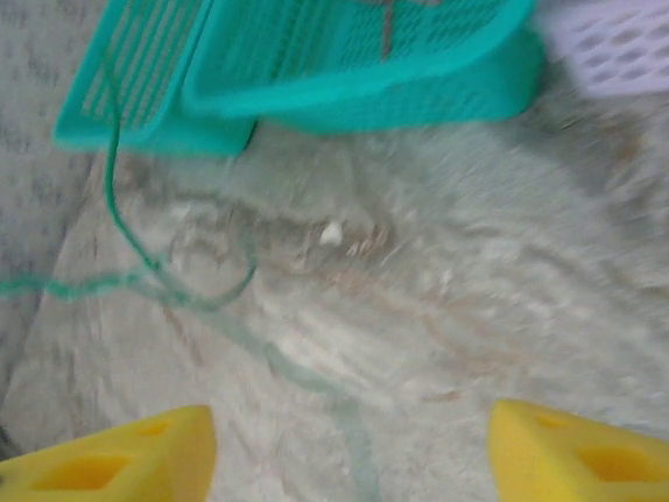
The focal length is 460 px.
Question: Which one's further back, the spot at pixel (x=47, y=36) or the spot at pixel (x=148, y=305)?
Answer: The spot at pixel (x=47, y=36), by depth.

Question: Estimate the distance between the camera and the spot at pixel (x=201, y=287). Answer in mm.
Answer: It's roughly 434 mm from the lens.

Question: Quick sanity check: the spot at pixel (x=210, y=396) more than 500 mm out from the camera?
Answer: Nope

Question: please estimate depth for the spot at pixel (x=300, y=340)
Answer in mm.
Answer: Depth: 337 mm.

